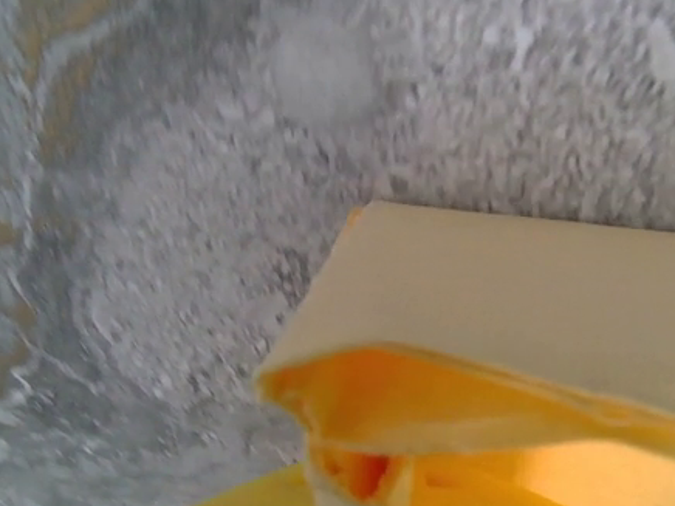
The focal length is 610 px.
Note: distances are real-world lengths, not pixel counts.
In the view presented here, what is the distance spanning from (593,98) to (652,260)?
17 mm

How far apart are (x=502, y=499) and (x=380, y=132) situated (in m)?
0.046

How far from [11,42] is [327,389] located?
0.196 feet

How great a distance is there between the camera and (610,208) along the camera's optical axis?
2.52 inches

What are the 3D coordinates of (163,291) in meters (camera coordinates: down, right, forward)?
(0.006, -0.026, 0.092)

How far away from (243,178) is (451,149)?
1.05 inches

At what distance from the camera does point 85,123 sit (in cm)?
8.1

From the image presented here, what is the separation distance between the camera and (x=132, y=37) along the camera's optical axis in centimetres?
7.3

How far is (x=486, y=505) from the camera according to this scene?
0.070m

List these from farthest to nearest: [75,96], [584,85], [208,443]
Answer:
1. [208,443]
2. [75,96]
3. [584,85]

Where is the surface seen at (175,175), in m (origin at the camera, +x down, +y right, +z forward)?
(-0.010, -0.021, 0.081)

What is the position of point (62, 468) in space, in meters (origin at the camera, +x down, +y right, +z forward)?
(0.044, -0.056, 0.126)

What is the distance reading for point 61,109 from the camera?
8.1 centimetres

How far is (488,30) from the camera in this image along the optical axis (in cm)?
5.9

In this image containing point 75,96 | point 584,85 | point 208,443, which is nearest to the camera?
point 584,85

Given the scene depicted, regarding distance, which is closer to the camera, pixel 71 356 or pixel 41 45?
pixel 41 45

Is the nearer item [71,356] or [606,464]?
[606,464]

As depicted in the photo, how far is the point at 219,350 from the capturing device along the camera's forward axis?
9.4cm

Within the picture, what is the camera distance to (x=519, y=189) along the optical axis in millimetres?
66

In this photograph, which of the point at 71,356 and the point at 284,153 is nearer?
the point at 284,153

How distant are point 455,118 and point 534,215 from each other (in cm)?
1.4

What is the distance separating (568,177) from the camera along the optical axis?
64mm
